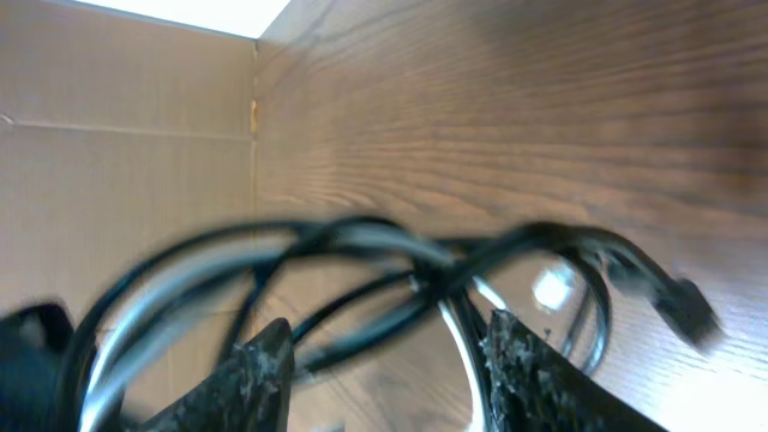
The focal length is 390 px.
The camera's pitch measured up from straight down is 57 deg.
